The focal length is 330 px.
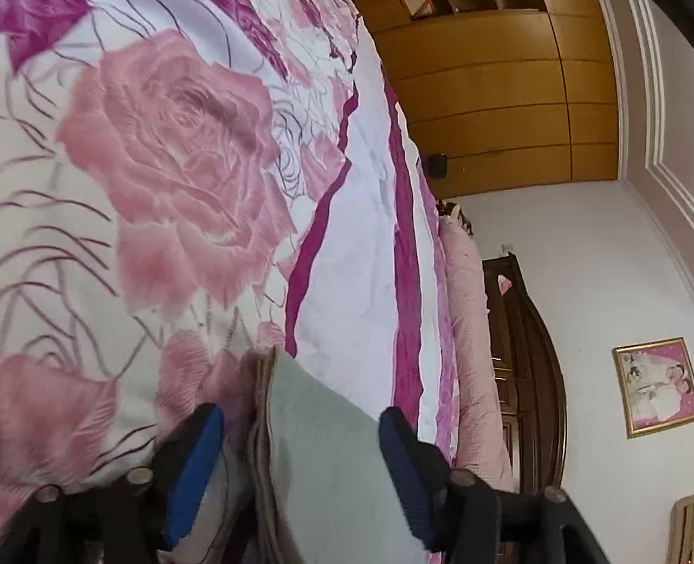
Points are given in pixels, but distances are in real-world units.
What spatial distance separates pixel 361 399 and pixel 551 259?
246.1 centimetres

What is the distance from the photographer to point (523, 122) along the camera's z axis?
228.0 centimetres

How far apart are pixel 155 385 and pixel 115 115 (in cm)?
8.7

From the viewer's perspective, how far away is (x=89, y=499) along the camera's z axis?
4.7cm

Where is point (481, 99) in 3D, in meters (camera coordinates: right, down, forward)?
(1.107, -1.468, 2.224)

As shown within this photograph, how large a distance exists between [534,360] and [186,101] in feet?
6.656

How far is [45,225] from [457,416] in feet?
4.199

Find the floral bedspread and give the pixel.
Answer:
[179,173]

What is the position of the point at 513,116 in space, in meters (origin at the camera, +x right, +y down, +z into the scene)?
(1.404, -1.394, 2.264)

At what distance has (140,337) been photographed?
80 millimetres

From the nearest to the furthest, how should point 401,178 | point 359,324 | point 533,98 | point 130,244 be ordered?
point 130,244 → point 359,324 → point 401,178 → point 533,98

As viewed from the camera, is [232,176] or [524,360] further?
[524,360]

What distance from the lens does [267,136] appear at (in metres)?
0.164

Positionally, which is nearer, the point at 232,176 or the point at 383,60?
the point at 232,176

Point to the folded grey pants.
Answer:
(336, 476)

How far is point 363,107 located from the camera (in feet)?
1.467

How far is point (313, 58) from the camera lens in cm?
26.2

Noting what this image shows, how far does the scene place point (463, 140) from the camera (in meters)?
2.532

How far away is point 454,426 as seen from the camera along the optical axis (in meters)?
1.085
